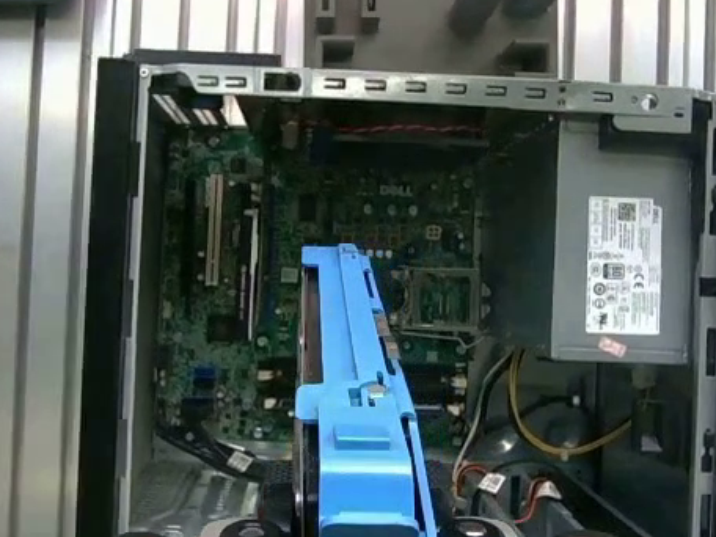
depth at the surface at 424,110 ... 13.6 inches
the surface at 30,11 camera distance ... 19.1 inches
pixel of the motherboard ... 314,226
